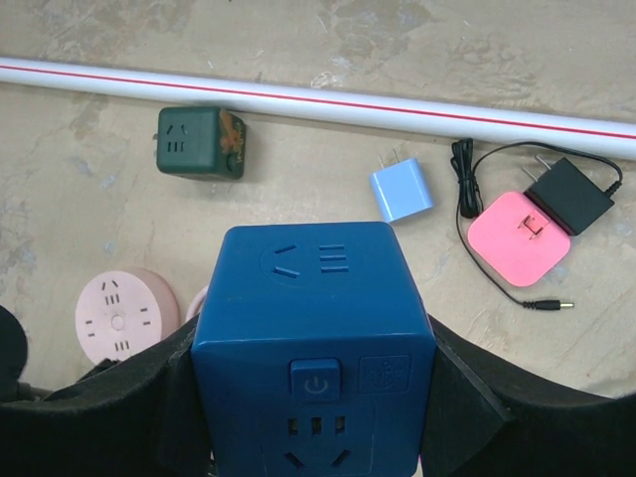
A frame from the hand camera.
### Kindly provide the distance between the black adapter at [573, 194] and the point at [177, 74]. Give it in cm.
36.9

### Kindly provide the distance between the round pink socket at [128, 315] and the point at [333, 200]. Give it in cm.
22.3

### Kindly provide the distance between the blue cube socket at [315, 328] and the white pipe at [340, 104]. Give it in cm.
29.3

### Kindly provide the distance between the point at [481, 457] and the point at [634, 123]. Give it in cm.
34.3

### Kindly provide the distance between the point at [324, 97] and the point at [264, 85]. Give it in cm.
5.8

